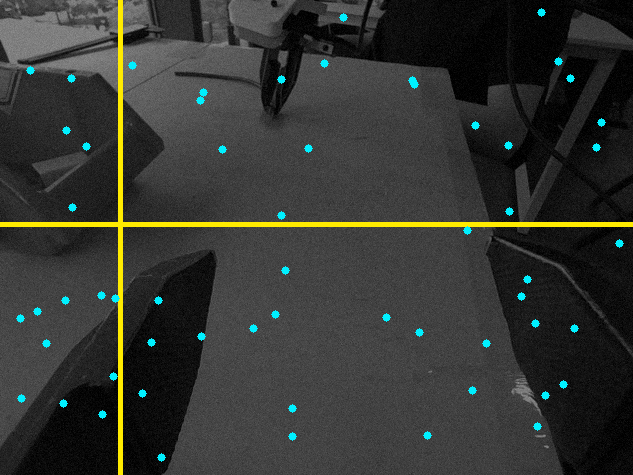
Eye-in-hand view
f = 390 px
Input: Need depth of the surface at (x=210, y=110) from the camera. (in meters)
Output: 0.430 m
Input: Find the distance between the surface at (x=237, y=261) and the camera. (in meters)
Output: 0.236 m
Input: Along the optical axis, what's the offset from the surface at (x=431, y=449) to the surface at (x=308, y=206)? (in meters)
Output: 0.134 m
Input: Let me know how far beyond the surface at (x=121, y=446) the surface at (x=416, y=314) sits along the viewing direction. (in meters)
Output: 0.149 m
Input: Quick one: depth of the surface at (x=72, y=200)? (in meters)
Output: 0.231 m
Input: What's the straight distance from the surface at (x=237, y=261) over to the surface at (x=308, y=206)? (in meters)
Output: 0.075 m
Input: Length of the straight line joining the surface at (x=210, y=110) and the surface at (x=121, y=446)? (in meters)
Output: 0.418 m
